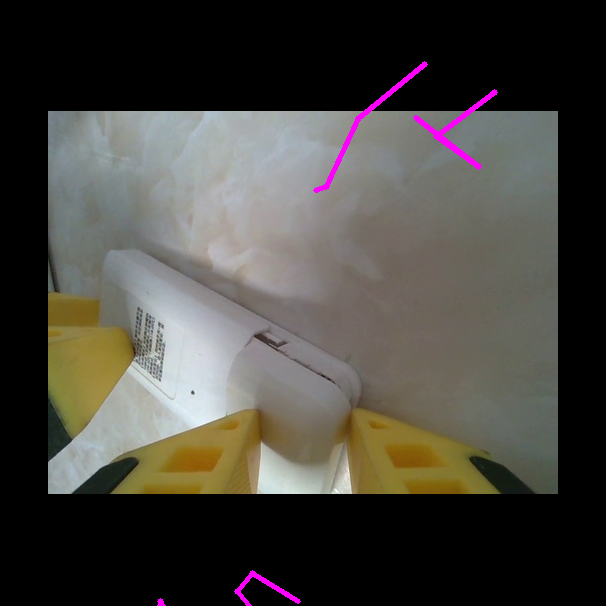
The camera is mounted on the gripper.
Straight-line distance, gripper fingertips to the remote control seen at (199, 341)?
4.5 cm
